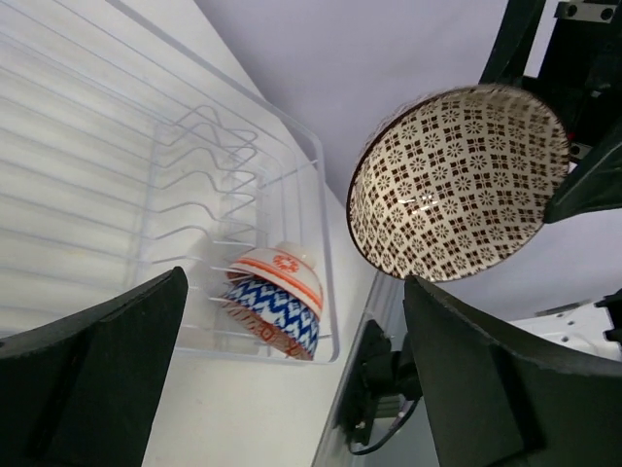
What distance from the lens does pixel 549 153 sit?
0.195m

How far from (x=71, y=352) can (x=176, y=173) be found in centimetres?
42.2

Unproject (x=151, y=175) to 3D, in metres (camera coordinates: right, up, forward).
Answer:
(-0.185, 0.070, 0.442)

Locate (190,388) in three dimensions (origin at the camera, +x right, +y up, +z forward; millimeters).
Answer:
(-122, -158, 391)

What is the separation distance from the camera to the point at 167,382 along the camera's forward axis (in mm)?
375

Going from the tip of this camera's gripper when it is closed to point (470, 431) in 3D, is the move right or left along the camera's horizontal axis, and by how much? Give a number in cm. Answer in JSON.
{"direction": "right", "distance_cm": 4.3}

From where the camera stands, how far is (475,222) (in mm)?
237

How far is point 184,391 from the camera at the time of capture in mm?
385

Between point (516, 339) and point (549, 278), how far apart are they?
0.772 metres

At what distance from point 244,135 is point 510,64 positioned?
426mm

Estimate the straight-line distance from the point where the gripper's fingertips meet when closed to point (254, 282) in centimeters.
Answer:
23.0

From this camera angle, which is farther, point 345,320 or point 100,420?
point 345,320

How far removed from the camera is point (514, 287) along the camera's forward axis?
0.769 metres

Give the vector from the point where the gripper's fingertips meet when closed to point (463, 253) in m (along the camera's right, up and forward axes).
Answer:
(0.101, 0.007, 0.087)

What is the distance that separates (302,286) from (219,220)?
0.563ft

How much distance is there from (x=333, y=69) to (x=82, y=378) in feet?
2.136

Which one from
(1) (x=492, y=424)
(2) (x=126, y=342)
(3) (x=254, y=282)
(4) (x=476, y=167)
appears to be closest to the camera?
(1) (x=492, y=424)

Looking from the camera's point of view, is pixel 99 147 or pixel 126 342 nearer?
pixel 126 342

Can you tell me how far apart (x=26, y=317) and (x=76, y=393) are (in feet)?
0.960

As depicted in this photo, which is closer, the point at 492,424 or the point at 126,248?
the point at 492,424

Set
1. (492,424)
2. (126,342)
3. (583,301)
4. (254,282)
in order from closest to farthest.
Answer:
(492,424)
(126,342)
(254,282)
(583,301)

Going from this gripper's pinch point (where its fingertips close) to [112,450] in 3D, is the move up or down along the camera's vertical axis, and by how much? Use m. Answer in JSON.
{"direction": "down", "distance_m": 0.037}

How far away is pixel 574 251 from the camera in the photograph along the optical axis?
2.228ft

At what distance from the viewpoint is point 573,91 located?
0.240 m

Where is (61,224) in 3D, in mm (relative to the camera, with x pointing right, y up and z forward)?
(-231, 11, 351)

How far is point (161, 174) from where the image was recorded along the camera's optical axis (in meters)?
0.455

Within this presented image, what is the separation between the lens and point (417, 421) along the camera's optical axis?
0.679 metres
